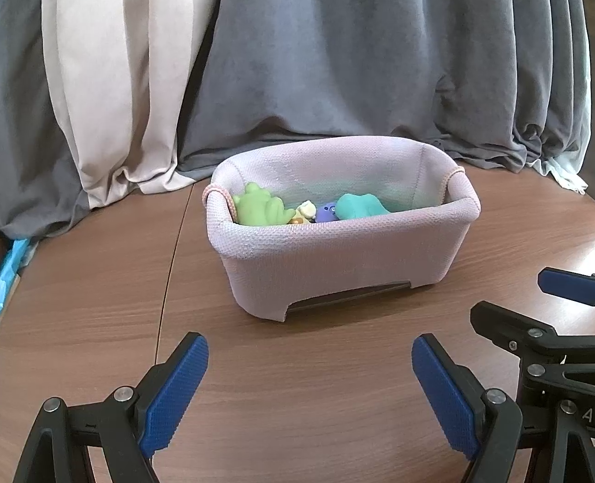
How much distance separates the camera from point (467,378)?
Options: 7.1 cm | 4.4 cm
7.1 cm

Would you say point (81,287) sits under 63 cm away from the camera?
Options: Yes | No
Yes

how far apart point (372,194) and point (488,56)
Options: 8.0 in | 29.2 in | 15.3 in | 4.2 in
15.3 in

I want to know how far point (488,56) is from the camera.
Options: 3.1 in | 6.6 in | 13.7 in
13.7 in

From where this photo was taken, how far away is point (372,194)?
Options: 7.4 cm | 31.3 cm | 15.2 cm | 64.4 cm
31.3 cm

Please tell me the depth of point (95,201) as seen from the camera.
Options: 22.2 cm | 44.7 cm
44.7 cm

